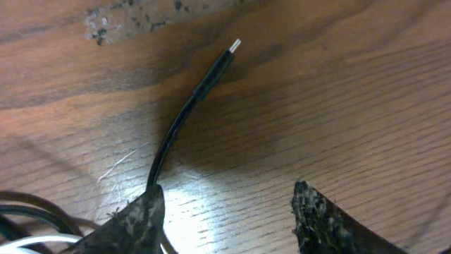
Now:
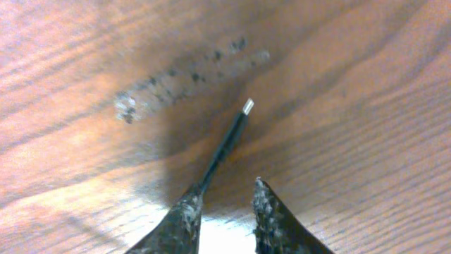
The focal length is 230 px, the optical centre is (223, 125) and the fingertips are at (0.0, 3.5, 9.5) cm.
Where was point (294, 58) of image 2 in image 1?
[283, 1]
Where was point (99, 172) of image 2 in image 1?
[60, 95]
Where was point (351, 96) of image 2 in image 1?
[331, 50]
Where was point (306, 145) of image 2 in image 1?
[281, 93]
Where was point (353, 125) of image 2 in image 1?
[328, 78]
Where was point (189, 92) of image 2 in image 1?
[170, 20]
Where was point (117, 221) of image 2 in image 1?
[80, 150]
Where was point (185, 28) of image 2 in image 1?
out of view
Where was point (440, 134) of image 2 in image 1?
[403, 96]
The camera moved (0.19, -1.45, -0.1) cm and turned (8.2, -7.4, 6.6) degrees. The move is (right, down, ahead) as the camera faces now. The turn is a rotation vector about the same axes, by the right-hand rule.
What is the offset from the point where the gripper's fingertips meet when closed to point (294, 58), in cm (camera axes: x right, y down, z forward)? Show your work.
In image 1: (283, 1)
Lens distortion: small
Corrected for the turn = (283, 1) rotated by (-8.2, 7.4, -6.6) degrees = (298, 30)
Shift in y = 30 − 58 = -28 px
Pixels from centre = 30 − 125 = -95 px
Depth = (focal length × move down − pixels from centre × move ahead) ÷ shift = (230 × (-1.45) − (-95) × (-0.1)) ÷ (-28) = (-333.5 − 9.5) ÷ (-28) = -343 ÷ (-28) = 12.2 cm
Right of the camera = (x − centre x) × depth ÷ focal length = (294 − 223) × 12.2 ÷ 230 = 3.8 cm
Down from the camera = (y − centre y) × depth ÷ focal length = (58 − 125) × 12.2 ÷ 230 = -3.6 cm
Offset = (right, down, depth) − fingertips = (3.8, -3.6, 12.2) − (0.0, 3.5, 9.5) = (3.8, -7.1, 2.7) cm
Between the fingers? no
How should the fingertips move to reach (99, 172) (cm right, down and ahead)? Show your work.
In image 1: (60, 95)
Lens distortion: small
Corrected for the turn = (60, 95) rotated by (-8.2, 7.4, -6.6) degrees = (101, 145)
Shift in y = 145 − 172 = -27 px
Pixels from centre = 145 − 125 = 20 px
Depth = (focal length × move down − pixels from centre × move ahead) ÷ shift = (230 × (-1.45) − 20 × (-0.1)) ÷ (-27) = (-333.5 − (-2)) ÷ (-27) = -331.5 ÷ (-27) = 12.3 cm
Right of the camera = (x − centre x) × depth ÷ focal length = (99 − 223) × 12.3 ÷ 230 = -6.6 cm
Down from the camera = (y − centre y) × depth ÷ focal length = (172 − 125) × 12.3 ÷ 230 = 2.5 cm
Offset = (right, down, depth) − fingertips = (-6.6, 2.5, 12.3) − (0.0, 3.5, 9.5) = (-6.6, -1.0, 2.8) cm
Between the fingers? no
